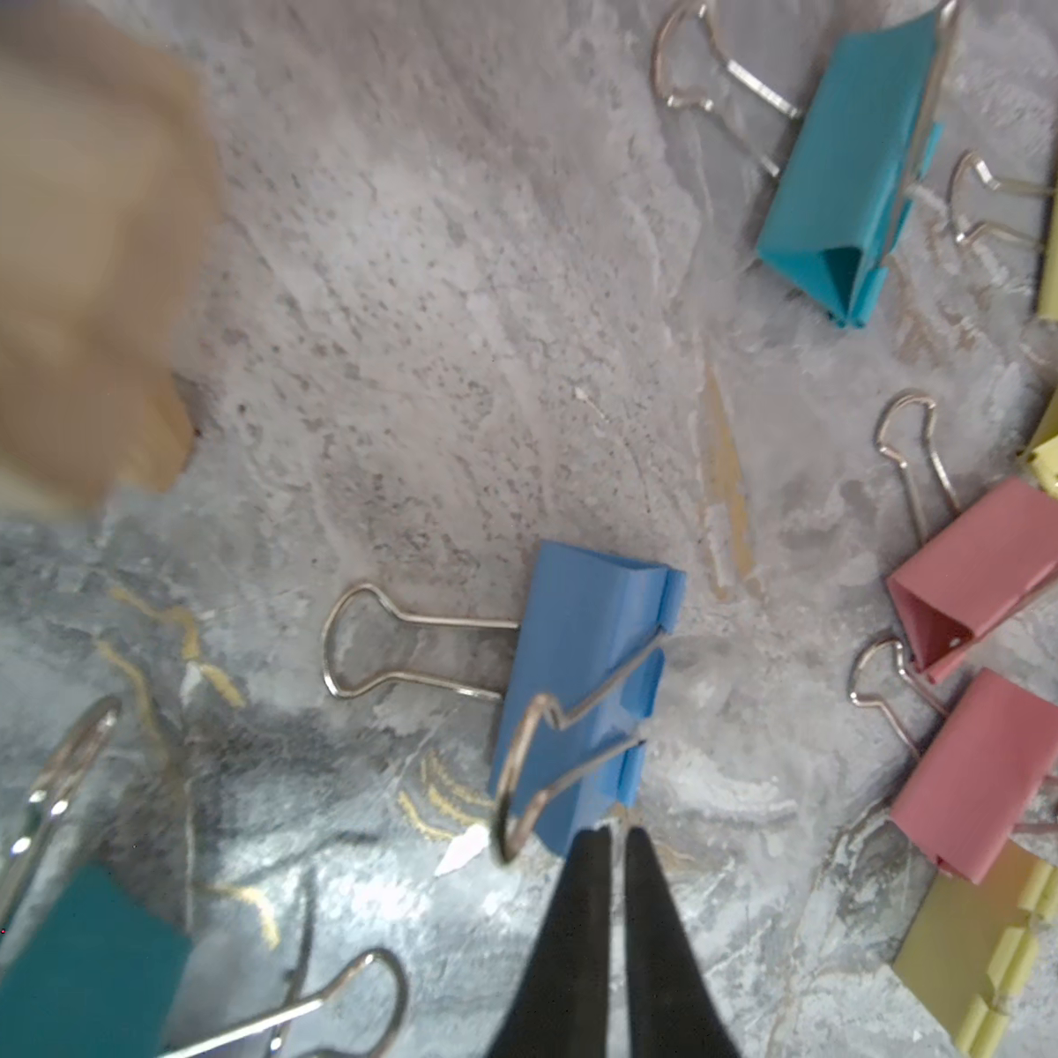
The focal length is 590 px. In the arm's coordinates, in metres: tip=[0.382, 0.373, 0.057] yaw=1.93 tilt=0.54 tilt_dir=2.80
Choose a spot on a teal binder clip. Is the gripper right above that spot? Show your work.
Teal binder clip: at (865, 145)
Going straight down, the gripper lands at: (586, 801)
Error right in the picture ≈ 0.056 m
Error up in the picture ≈ 0.120 m
Picture right, in the arm's axes = (cos(yaw), sin(yaw)) = (cos(1.93), sin(1.93)) = (-0.352, 0.936)
Picture up, in the arm's axes = (-sin(yaw), cos(yaw)) = (-0.936, -0.352)
Move = error right × picture right + error up × picture up = 0.056 × (-0.352, 0.936) + 0.120 × (-0.936, -0.352) = (-0.132, 0.010) m
Goal = tip + move = (0.382, 0.373) + (-0.132, 0.010) = (0.250, 0.383) m
Length of the move = √((-0.132)² + 0.010²) = 0.132 m
Lined up (within 0.02 m)? 0.132 ≥ 0.02, so no
